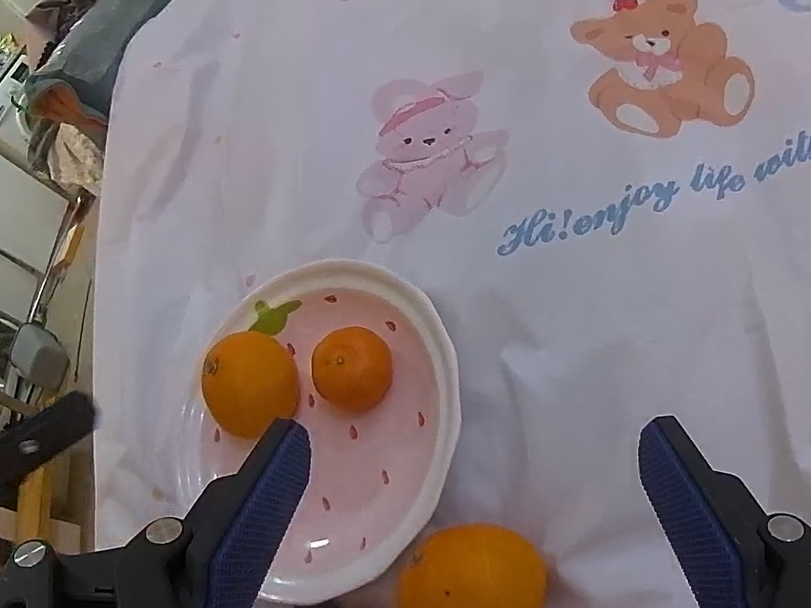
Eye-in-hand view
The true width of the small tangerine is 44 mm.
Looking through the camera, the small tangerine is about 258 mm away.
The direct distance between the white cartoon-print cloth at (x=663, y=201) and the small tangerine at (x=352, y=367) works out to 178 mm.
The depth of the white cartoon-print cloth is 246 mm.
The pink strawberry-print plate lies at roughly 237 mm from the camera.
